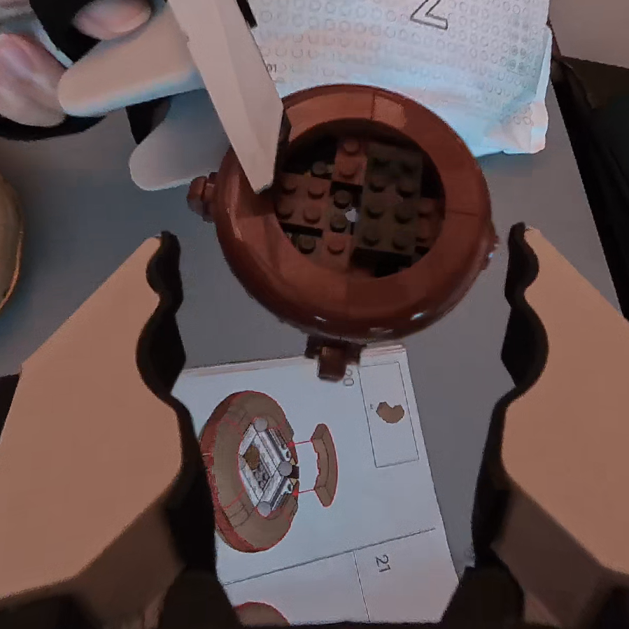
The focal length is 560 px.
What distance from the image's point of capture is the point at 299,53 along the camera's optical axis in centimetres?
30.9

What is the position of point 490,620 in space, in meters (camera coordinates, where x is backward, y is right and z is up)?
(-0.058, 0.018, -0.030)

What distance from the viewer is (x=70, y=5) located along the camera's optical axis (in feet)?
0.527

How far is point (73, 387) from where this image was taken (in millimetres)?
89

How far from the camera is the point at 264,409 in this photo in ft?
0.963

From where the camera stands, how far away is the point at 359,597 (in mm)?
280

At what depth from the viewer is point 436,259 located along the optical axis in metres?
0.143

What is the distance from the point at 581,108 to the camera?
0.443m

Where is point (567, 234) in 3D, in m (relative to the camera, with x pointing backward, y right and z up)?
(-0.397, 0.187, 0.060)

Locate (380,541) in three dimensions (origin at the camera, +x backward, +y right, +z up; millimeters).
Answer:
(-291, 35, -113)

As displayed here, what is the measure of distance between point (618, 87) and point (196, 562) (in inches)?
20.97

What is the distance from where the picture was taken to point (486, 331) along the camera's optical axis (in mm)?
351

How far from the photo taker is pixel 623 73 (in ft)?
1.562
